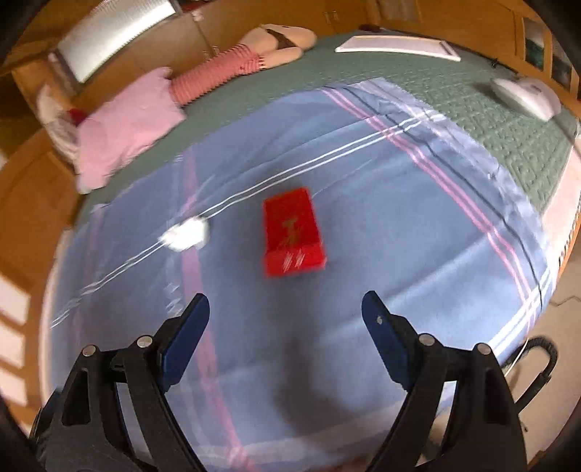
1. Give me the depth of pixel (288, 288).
Roughly 21.3 centimeters.
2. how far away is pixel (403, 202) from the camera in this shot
I'd estimate 22.4 centimeters.
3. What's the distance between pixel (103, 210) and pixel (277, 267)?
Roughly 60.0 centimeters.
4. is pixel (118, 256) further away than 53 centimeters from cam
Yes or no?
No
